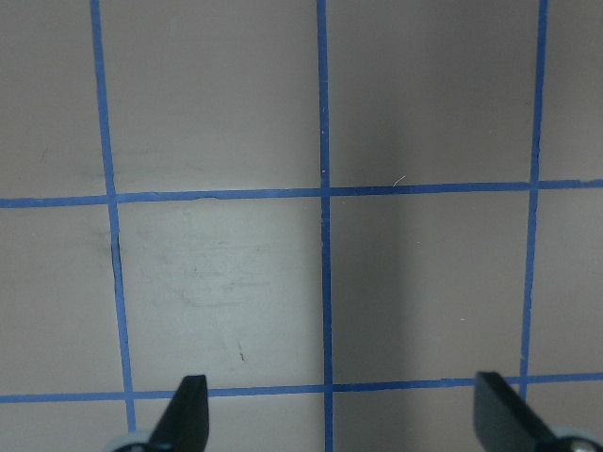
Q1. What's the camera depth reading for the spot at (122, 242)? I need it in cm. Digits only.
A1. 49.6

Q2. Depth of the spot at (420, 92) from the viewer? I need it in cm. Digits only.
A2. 48.0

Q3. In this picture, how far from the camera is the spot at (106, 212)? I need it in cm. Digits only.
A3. 49.1

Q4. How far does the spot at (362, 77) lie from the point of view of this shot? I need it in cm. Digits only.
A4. 47.7

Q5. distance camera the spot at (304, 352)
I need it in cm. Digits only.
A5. 52.0

